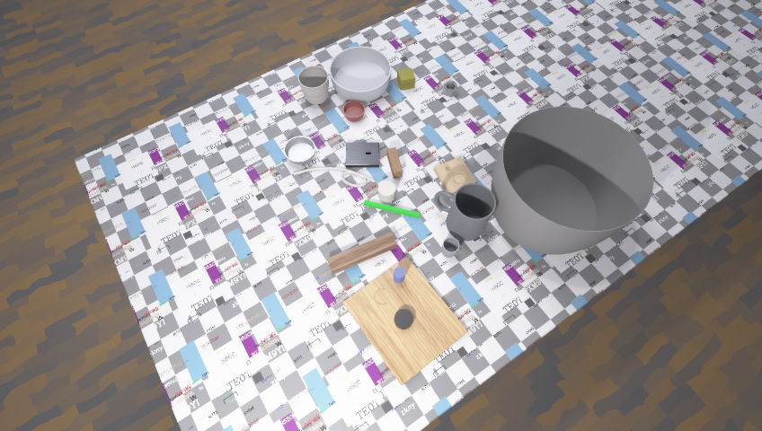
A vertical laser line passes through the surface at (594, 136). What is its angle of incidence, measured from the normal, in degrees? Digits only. 87
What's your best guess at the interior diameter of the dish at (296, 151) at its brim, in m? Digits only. 0.065
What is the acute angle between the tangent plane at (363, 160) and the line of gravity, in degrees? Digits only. 88
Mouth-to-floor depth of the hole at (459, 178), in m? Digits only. 0.004
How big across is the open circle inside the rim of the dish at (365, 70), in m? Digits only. 0.141
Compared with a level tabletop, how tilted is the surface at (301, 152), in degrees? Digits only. 0
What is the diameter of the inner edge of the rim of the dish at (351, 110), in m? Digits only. 0.047
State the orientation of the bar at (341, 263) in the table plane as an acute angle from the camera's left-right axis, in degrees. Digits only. 24
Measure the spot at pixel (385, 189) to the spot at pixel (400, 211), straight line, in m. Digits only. 0.055
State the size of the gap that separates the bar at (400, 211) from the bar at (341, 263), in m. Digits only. 0.055
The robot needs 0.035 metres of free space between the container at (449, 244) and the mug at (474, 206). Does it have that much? No
